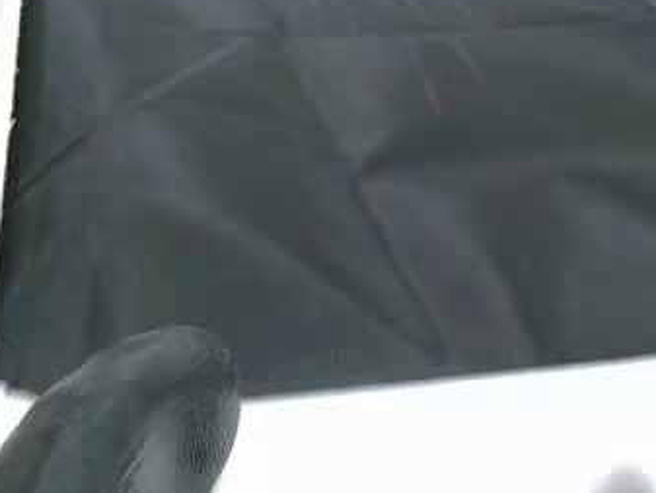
Relative to the camera, the spot at (382, 408) sits at a depth of 13 centimetres.
For the spot at (400, 205) versus the spot at (259, 285), closer to the camera is the spot at (259, 285).
Between the spot at (374, 119) and the spot at (509, 34), the one lying at greater depth is the spot at (509, 34).
Of the spot at (462, 43) and the spot at (300, 293), the one in front from the camera's view is the spot at (300, 293).
The spot at (259, 285) and the spot at (382, 408) are 8 centimetres apart.
The distance of the spot at (462, 43) from the spot at (509, 34) is about 3 centimetres.
